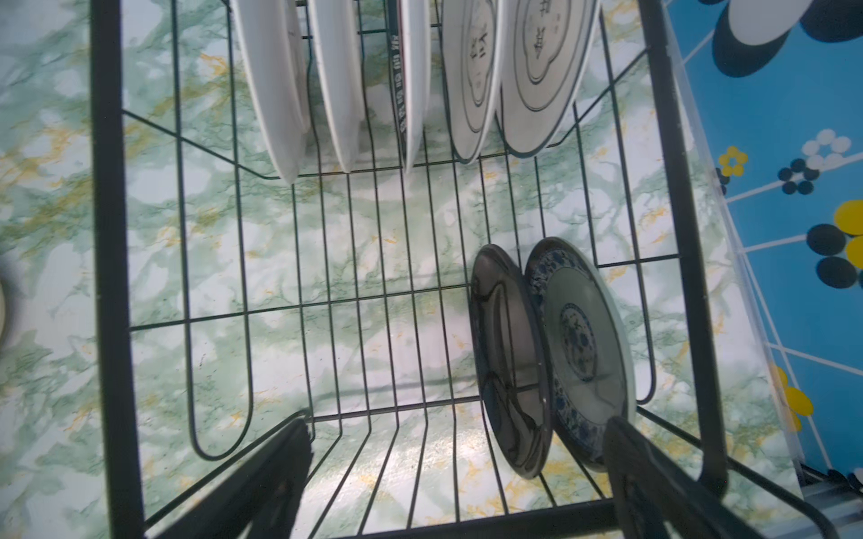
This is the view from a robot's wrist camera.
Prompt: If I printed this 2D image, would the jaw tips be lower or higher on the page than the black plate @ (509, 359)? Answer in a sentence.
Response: In the 2D image, the jaw tips appear lower than the black plate @ (509, 359).

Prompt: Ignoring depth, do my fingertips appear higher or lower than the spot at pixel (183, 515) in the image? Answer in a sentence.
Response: The fingertips are higher in the image.

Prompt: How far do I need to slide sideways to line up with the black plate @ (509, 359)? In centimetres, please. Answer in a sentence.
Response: To line the gripper up with the black plate @ (509, 359), it needs to move 4.1 centimetres right.

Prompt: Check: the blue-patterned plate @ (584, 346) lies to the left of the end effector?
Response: No.

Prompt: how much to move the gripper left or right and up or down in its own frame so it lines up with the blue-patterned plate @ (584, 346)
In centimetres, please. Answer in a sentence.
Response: The sideways and vertical offset from the gripper's axis to the blue-patterned plate @ (584, 346) is 8.8 centimetres right and 4.7 centimetres down.

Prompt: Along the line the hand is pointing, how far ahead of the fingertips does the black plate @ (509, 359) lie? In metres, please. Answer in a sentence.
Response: Along the gripper's pointing direction, the black plate @ (509, 359) lies ahead of the fingertips by 0.096 metres.

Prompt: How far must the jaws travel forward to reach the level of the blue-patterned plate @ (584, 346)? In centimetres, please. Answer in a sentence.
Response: In the pointing direction, the distance still to close between the jaws and the blue-patterned plate @ (584, 346) is 9.5 centimetres.

